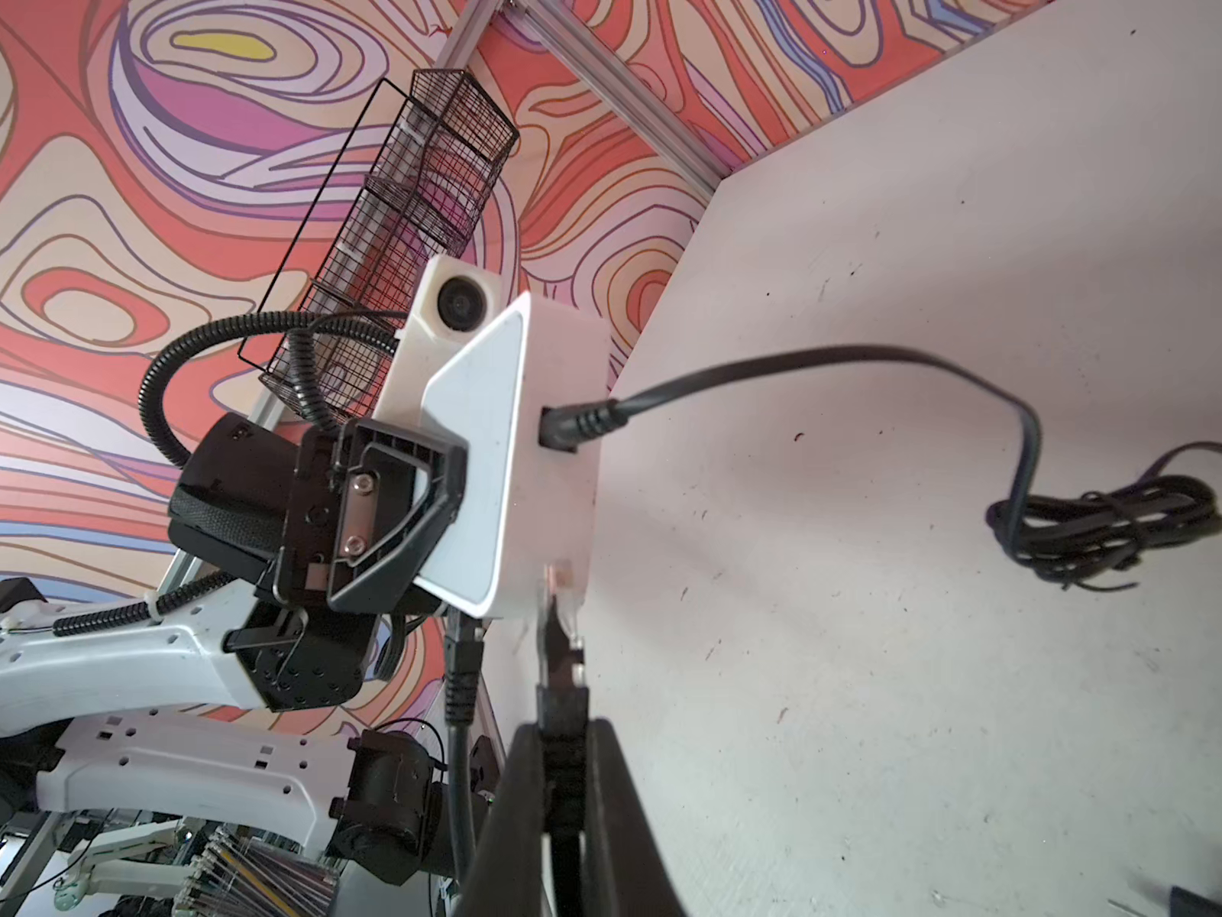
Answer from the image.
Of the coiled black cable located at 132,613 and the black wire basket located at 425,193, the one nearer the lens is the coiled black cable.
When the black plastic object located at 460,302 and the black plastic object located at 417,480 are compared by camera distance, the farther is the black plastic object located at 460,302.
